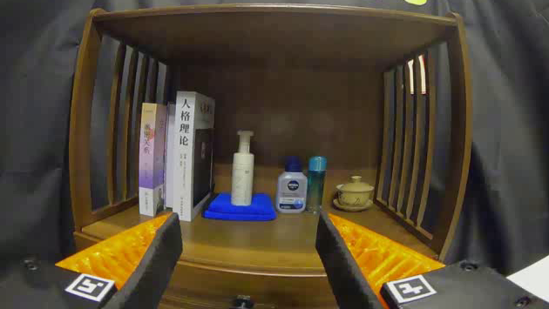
**Question:** depth of the wooden cabinet at (x=267, y=128)
Round it.
**Answer:** 67 cm.

**Question:** How much distance separates the camera from the white pump bottle at (x=242, y=169)? Round it.
**Answer:** 58 cm.

**Question:** Depth order question: does the drawer at (x=240, y=293) come after the folded blue cloth at (x=229, y=211) going away from the camera?
**Answer:** Nope.

**Question:** From the camera, how far is the lidded teacup at (x=355, y=192)? Round it.
**Answer:** 58 cm.

**Question:** How far into the scene is point (x=22, y=117), counting from the camera? Round it.
**Answer:** 64 cm.

**Question:** How far apart are the wooden cabinet at (x=267, y=128) and the lidded teacup at (x=355, y=192) in real space, point to point? Round it.
**Answer:** 26 cm.

**Question:** If I'm looking through this camera, how far away is point (x=404, y=13)? Round it.
**Answer:** 32 cm.

**Question:** From the camera, how far is point (x=265, y=272)? Round it.
**Answer:** 35 cm.

